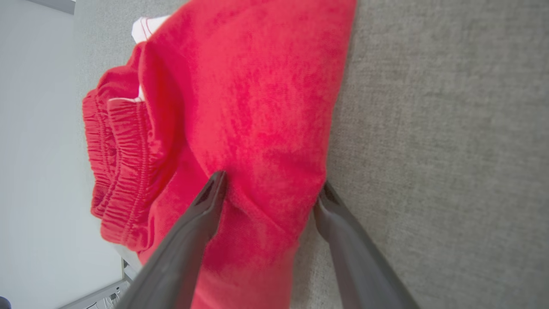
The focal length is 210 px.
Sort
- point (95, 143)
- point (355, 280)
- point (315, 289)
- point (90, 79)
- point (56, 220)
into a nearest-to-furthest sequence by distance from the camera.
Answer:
point (355, 280)
point (315, 289)
point (95, 143)
point (90, 79)
point (56, 220)

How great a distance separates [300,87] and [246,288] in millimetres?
96

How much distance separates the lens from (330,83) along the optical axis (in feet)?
0.276

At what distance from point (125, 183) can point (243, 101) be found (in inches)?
3.51

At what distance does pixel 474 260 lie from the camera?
0.219 feet

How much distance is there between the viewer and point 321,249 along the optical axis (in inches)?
3.89

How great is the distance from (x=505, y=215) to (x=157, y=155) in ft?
0.504

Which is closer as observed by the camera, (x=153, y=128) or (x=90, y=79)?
(x=153, y=128)

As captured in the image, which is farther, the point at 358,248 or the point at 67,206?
the point at 67,206

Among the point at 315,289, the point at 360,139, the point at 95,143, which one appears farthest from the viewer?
the point at 95,143

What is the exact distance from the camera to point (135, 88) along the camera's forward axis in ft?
0.402

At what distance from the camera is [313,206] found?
0.093m

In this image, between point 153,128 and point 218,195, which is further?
point 153,128

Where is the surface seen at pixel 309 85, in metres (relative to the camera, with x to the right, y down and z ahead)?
(0.015, -0.028, 0.084)

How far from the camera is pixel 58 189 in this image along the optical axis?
623mm

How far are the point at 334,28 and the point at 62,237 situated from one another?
0.986m

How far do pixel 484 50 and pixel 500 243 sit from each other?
0.199ft

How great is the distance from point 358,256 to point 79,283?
1.101 metres

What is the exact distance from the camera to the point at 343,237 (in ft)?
0.232

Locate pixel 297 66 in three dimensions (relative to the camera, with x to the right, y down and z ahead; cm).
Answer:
(1.0, -3.6, 8.4)

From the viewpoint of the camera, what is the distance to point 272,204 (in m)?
0.095

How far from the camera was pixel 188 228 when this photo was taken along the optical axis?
0.071 m

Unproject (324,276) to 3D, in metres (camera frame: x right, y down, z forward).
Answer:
(0.024, 0.058, 0.100)
